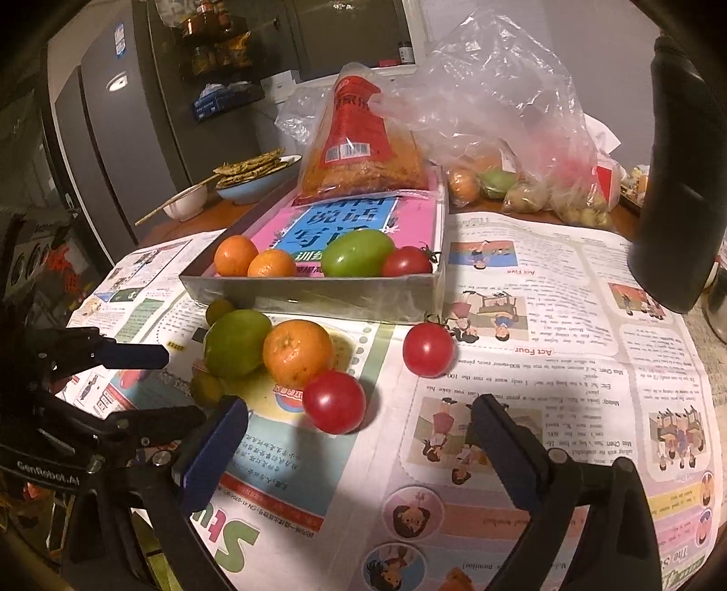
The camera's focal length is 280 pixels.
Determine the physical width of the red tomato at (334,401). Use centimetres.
2.9 centimetres.
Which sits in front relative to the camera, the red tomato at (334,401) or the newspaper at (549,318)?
The red tomato.
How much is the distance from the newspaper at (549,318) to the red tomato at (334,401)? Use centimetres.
15.2 centimetres.
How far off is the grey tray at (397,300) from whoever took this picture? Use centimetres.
16.7 centimetres.
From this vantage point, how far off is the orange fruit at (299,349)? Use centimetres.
14.2 centimetres.
